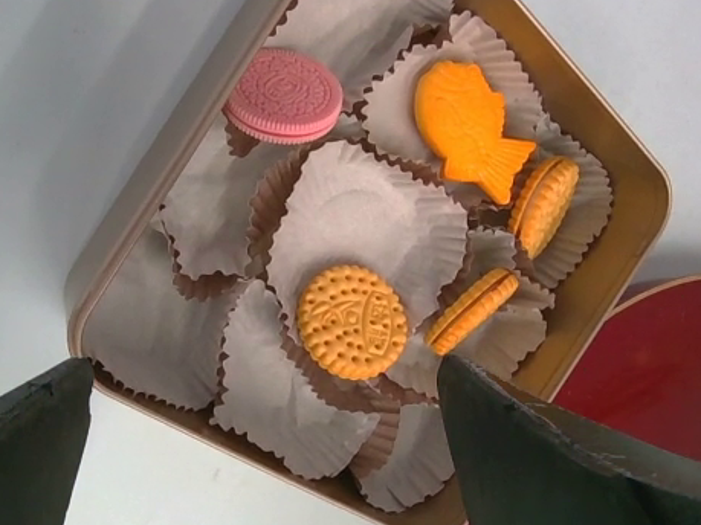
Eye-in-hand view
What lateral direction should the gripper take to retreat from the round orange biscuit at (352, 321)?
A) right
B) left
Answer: B
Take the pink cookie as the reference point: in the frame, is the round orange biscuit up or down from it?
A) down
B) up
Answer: A
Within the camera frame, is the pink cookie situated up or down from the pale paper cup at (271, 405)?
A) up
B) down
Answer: A
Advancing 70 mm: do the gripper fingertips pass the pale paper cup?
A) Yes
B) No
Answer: A
